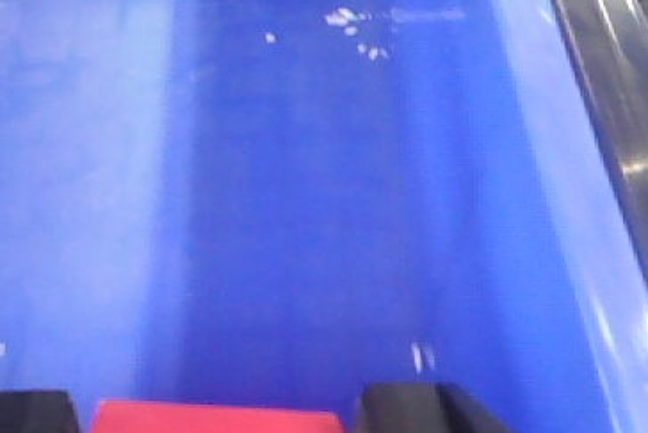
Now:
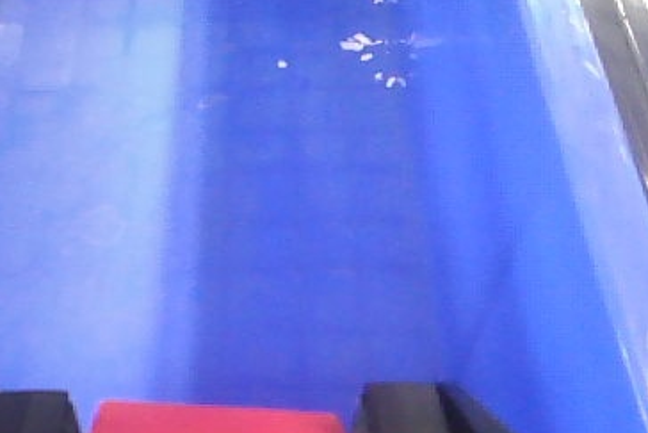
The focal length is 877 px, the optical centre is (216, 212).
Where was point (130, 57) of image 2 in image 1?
[124, 33]
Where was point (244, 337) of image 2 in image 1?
[233, 290]
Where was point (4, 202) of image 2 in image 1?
[4, 168]
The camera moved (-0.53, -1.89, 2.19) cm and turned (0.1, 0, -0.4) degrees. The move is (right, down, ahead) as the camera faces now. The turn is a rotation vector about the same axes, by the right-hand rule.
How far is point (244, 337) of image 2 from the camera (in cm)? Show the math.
In image 1: (233, 290)
Lens distortion: small
With the camera's turn undone = (233, 290) rotated by (-0.1, 0, 0.4) degrees = (232, 292)
Disparity in y = 292 - 337 = -45 px
Pixels from centre = 292 - 212 = 80 px
Depth = (focal length * move down - pixels from centre * move ahead) / disparity = (877 * (-1.89) - 80 * 2.19) / (-45) = (-1657.53 - 175.2) / (-45) = -1832.73 / (-45) = 40.7 cm
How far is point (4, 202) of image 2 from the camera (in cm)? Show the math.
In image 1: (4, 168)
Lens distortion: small
With the camera's turn undone = (4, 168) rotated by (-0.1, 0, 0.4) degrees = (4, 168)
Disparity in y = 168 - 202 = -34 px
Pixels from centre = 168 - 212 = -44 px
Depth = (focal length * move down - pixels from centre * move ahead) / disparity = (877 * (-1.89) - (-44) * 2.19) / (-34) = (-1657.53 - (-96.36)) / (-34) = -1561.17 / (-34) = 45.9 cm
